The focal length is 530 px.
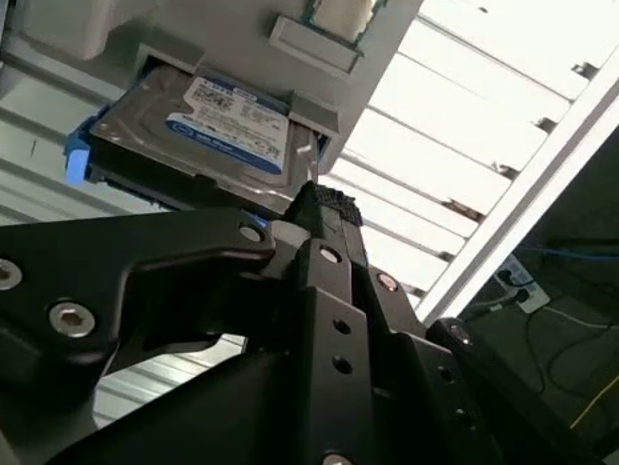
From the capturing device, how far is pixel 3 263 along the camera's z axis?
7.4 centimetres

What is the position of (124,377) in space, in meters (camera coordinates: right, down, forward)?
(-0.178, 0.139, 0.496)

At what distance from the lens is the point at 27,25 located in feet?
0.640

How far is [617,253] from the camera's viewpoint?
132.1 cm

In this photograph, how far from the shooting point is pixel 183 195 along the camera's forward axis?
0.725ft

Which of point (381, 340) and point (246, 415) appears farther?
point (381, 340)

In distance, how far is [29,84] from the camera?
13.87 inches

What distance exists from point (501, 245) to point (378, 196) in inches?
4.12

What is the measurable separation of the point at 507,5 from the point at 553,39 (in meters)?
0.037

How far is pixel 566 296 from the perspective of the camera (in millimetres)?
1437

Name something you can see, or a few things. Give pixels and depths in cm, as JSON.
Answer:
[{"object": "disk", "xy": [218, 129], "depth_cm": 26.2}, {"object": "small square chip", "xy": [341, 7], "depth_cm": 31.1}]

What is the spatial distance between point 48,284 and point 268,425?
38 millimetres

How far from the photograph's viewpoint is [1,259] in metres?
0.074

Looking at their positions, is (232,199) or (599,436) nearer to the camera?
(232,199)

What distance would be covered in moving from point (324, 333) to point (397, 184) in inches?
12.29

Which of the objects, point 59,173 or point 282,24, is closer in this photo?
point 282,24

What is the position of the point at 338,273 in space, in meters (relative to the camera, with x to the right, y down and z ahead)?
(0.006, 0.009, 0.117)

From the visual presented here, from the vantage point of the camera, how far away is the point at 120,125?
0.220 m
